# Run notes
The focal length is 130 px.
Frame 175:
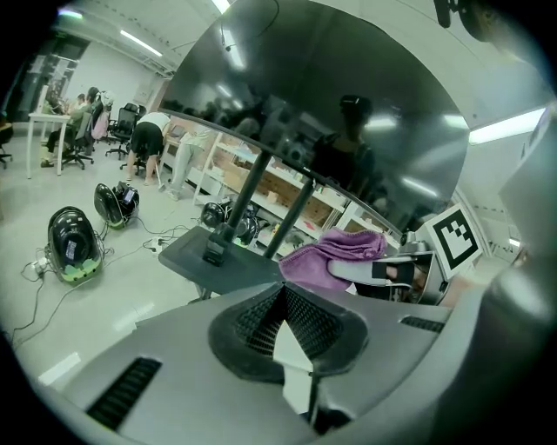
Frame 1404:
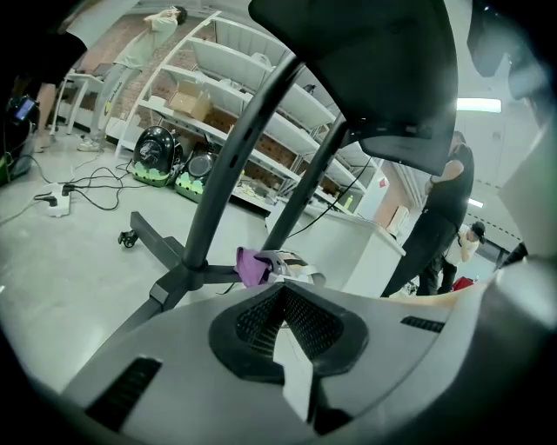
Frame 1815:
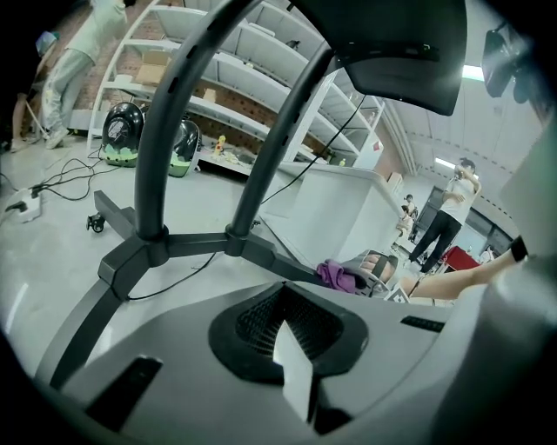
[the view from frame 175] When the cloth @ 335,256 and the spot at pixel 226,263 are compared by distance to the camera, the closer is the cloth @ 335,256.
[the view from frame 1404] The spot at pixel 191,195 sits 88.0 cm from the camera.
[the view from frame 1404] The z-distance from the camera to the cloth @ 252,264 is 30.3 cm.
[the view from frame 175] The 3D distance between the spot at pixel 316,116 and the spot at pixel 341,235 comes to 34.9 cm.
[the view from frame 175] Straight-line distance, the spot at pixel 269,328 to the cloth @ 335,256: 10.9 cm.
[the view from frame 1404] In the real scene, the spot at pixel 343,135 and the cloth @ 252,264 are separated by 40.9 cm, point to point.
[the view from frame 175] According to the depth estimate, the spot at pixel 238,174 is 150.3 cm from the camera.
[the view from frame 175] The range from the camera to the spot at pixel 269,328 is 8.4 cm.
